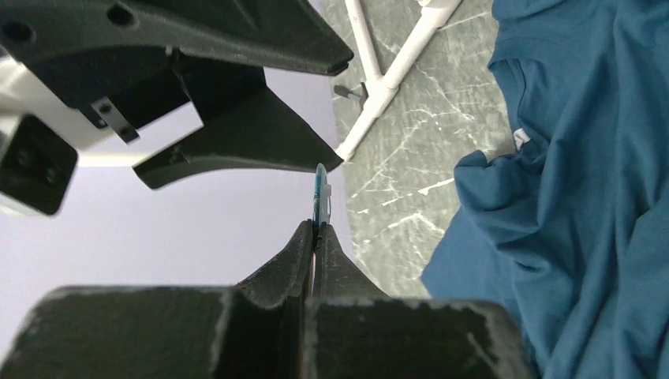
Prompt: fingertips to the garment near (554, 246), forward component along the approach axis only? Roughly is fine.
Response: 0.06m

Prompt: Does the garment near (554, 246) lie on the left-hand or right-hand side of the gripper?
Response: right

